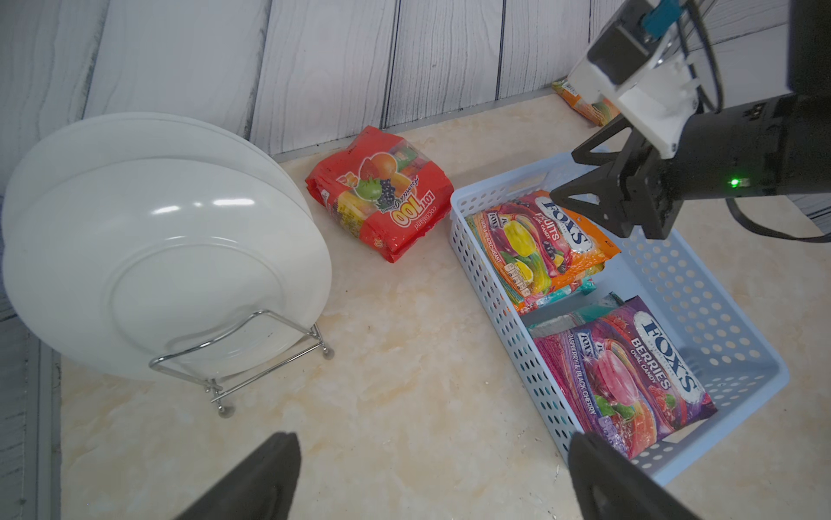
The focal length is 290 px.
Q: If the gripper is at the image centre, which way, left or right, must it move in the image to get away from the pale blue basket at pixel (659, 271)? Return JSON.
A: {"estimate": "left"}
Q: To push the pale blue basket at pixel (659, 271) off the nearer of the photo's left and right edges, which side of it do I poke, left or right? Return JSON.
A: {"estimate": "left"}
